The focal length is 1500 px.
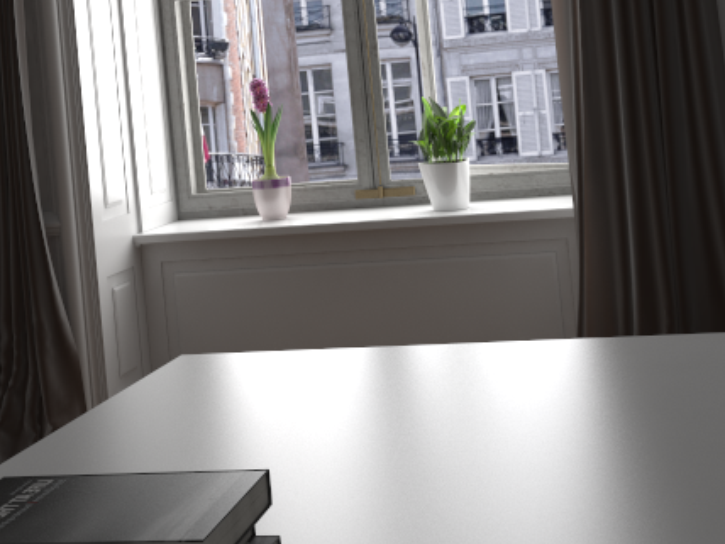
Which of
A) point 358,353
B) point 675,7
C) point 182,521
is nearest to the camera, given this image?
point 182,521

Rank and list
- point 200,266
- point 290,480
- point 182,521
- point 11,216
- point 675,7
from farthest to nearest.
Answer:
1. point 200,266
2. point 11,216
3. point 675,7
4. point 290,480
5. point 182,521

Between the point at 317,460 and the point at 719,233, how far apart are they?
2.50 m

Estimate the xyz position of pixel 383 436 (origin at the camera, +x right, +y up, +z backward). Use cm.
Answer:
(3, -20, -189)

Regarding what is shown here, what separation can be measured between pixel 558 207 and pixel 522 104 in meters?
3.29

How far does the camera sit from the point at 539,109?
7818 mm

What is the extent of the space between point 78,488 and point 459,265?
3436 mm

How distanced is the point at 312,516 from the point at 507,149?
6413 millimetres

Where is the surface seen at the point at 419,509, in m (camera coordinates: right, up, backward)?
(0.06, -0.24, -1.59)

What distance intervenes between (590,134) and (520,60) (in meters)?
3.72

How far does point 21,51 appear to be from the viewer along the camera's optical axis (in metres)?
4.49

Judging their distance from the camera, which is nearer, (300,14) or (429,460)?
(429,460)

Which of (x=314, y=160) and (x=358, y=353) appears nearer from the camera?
(x=358, y=353)

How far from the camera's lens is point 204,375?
7.69ft

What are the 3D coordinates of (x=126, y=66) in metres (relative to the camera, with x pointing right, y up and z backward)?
(-0.79, 0.67, -4.93)

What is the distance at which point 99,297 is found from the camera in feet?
15.4

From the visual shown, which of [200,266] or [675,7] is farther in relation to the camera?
[200,266]

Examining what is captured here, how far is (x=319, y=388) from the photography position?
218cm

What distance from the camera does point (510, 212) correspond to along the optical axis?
183 inches

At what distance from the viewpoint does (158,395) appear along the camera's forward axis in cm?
223

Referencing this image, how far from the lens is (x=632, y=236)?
13.6ft

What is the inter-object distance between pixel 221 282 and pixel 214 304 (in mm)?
76

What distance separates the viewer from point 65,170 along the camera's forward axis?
4.60 meters
